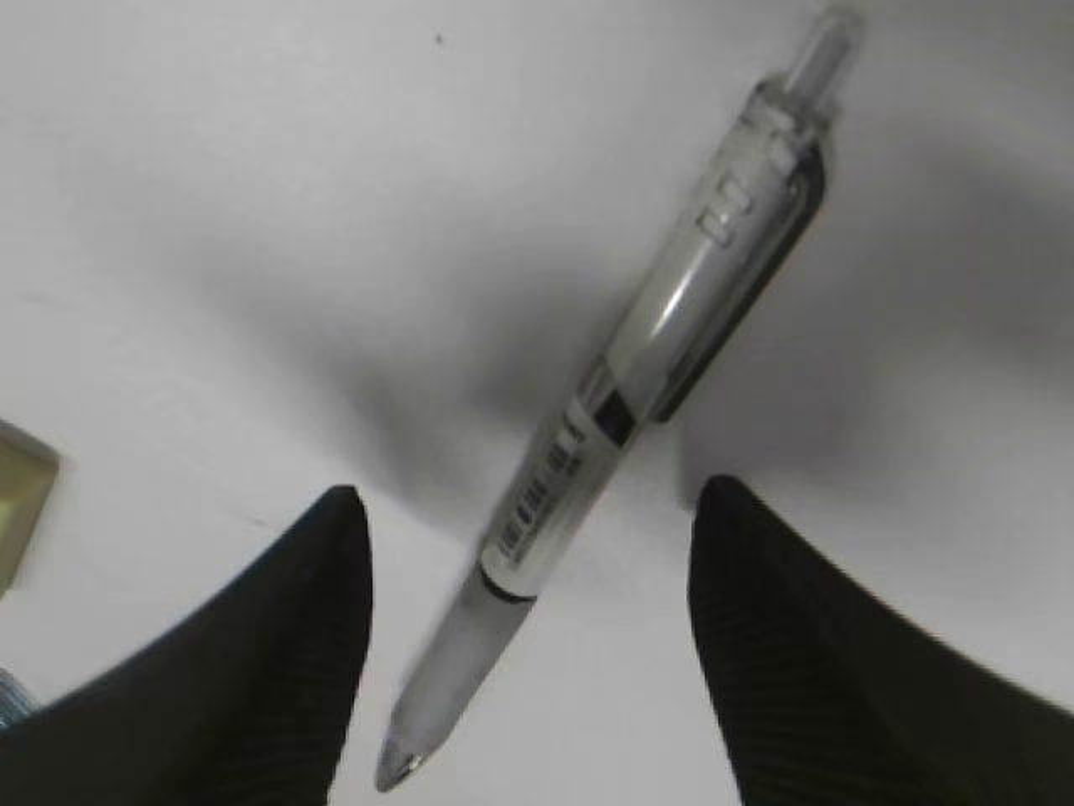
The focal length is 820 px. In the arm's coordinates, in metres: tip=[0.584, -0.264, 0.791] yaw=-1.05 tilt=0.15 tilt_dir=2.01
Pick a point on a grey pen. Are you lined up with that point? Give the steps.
Grey pen: pixel (621, 405)
Where the gripper would land: (537, 520)
Offset right in the image ≈ 0.011 m
Offset up in the image ≈ 0.020 m
Image right, in the arm's axes = (cos(yaw), sin(yaw)) = (cos(-1.05), sin(-1.05)) = (0.498, -0.867)
Image up, in the arm's axes = (-sin(yaw), cos(yaw)) = (0.867, 0.498)
Move = offset right * image right + offset up * image up = 0.011 * (0.498, -0.867) + 0.020 * (0.867, 0.498) = (0.023, 0.000) m
New position = tip + move = (0.584, -0.264) + (0.023, 0.000) = (0.607, -0.264) m
Length of the move = sqrt(0.023^2 + 0.000^2) = 0.023 m
Lined up (within 0.02 m)? 0.023 >= 0.02, so no
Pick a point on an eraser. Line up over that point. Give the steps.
Eraser: pixel (20, 487)
Where the gripper would land: (537, 520)
Offset right in the image ≈ -0.084 m
Offset up in the image ≈ 0.001 m
Image right, in the arm's axes = (cos(yaw), sin(yaw)) = (cos(-1.05), sin(-1.05)) = (0.498, -0.867)
Image up, in the arm's axes = (-sin(yaw), cos(yaw)) = (0.867, 0.498)
Move = offset right * image right + offset up * image up = -0.084 * (0.498, -0.867) + 0.001 * (0.867, 0.498) = (-0.041, 0.073) m
New position = tip + move = (0.584, -0.264) + (-0.041, 0.073) = (0.543, -0.191) m
Length of the move = sqrt((-0.041)^2 + 0.073^2) = 0.084 m
Lined up to begin with (within 0.02 m)? 0.084 >= 0.02, so no
